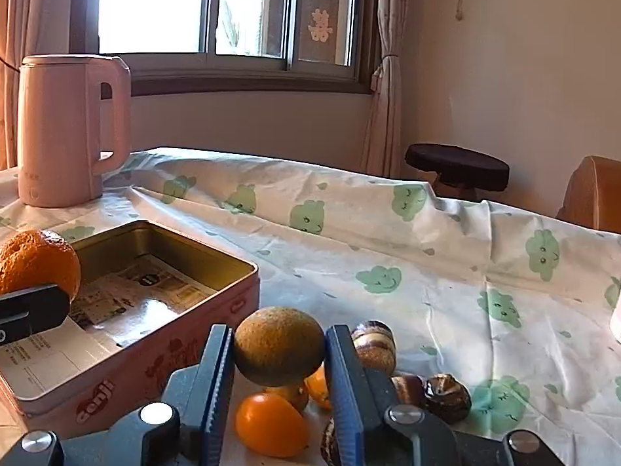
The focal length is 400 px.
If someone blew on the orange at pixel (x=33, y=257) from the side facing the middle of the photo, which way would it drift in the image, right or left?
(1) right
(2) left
(2)
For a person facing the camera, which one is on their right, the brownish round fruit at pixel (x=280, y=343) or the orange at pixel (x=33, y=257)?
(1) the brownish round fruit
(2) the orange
(2)
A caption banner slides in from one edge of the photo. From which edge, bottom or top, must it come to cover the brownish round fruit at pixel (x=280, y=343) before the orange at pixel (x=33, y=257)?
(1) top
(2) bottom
(2)
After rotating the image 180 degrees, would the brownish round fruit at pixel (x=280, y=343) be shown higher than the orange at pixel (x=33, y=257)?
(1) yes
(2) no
(1)
